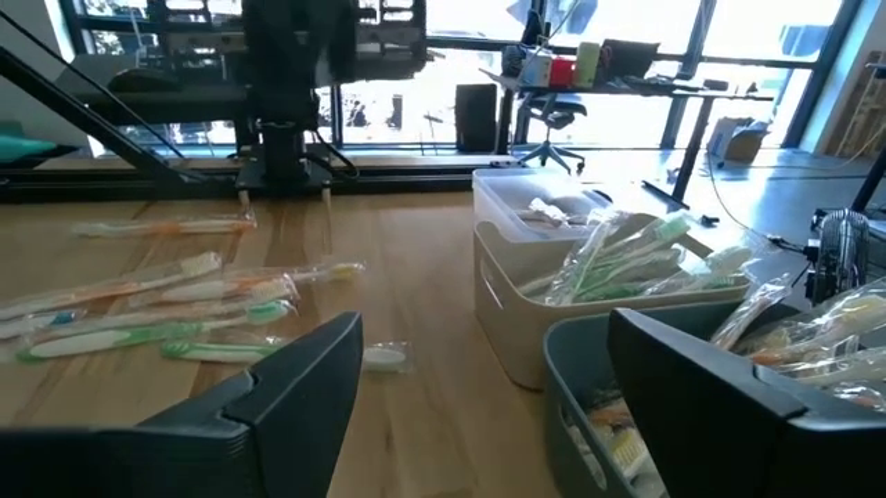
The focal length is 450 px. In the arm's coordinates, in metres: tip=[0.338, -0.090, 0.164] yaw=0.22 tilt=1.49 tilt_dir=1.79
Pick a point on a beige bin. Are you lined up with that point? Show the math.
Beige bin: pixel (518, 318)
Going straight down, the gripper lands: below the image
Offset right in the image ≈ 0.039 m
Offset up in the image ≈ 0.164 m
Image right, in the arm's axes = (cos(yaw), sin(yaw)) = (cos(0.22), sin(0.22)) = (0.976, 0.218)
Image up, in the arm's axes = (-sin(yaw), cos(yaw)) = (-0.218, 0.976)
Move = offset right × image right + offset up × image up = 0.039 × (0.976, 0.218) + 0.164 × (-0.218, 0.976) = (0.002, 0.169) m
New position = tip + move = (0.338, -0.090) + (0.002, 0.169) = (0.340, 0.079) m
Length of the move = √(0.002² + 0.169²) = 0.169 m
Lined up (within 0.02 m)? 0.169 ≥ 0.02, so no
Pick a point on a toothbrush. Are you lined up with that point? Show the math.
Toothbrush: pixel (105, 339)
Going straight down, the gripper lands: below the image
Offset right in the image ≈ -0.266 m
Offset up in the image ≈ 0.185 m
Image right, in the arm's axes = (cos(yaw), sin(yaw)) = (cos(0.22), sin(0.22)) = (0.976, 0.218)
Image up, in the arm's axes = (-sin(yaw), cos(yaw)) = (-0.218, 0.976)
Move = offset right × image right + offset up × image up = -0.266 × (0.976, 0.218) + 0.185 × (-0.218, 0.976) = (-0.300, 0.123) m
New position = tip + move = (0.338, -0.090) + (-0.300, 0.123) = (0.038, 0.033) m
Length of the move = √((-0.300)² + 0.123²) = 0.324 m
Lined up (within 0.02 m)? 0.324 ≥ 0.02, so no
